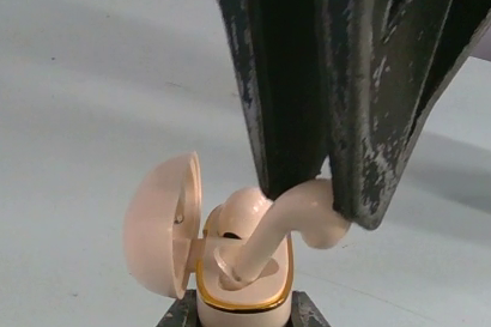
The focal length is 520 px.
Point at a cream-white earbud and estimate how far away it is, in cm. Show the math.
Pixel: (238, 259)
Endpoints: (131, 203), (292, 286)
Size in pixels = sqrt((292 - 131)**2 + (286 - 203)**2) = 181 px
Real size ~ 4.1 cm
Distance from the camera = focal length * real size / size in pixels = 520 * 4.1 / 181 = 11.8 cm
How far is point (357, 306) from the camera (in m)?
0.386
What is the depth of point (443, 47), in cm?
10.6
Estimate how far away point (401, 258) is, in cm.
42.3
